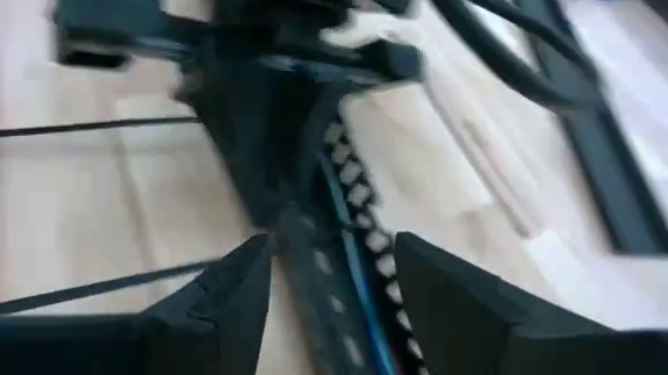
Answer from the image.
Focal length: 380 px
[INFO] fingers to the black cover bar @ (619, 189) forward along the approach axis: 172 mm
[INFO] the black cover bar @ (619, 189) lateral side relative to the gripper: right
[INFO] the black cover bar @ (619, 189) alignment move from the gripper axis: 238 mm right / 53 mm down
